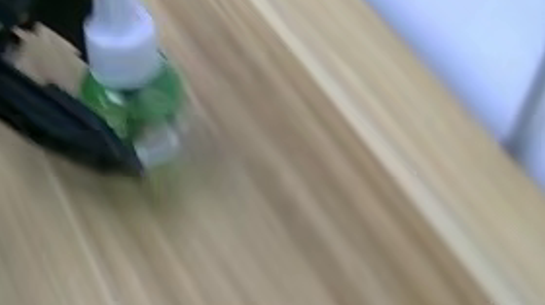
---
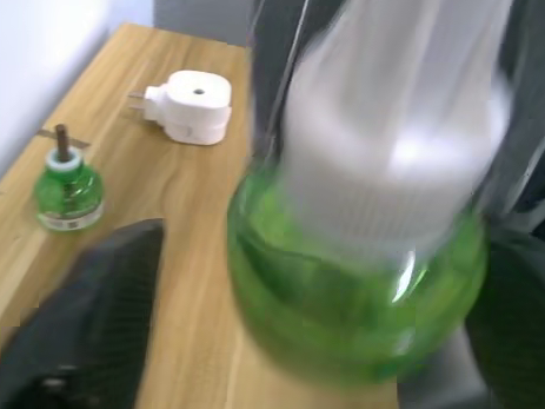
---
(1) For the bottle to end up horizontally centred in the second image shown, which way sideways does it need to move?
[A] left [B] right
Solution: B
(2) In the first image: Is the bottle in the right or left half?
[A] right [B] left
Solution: B
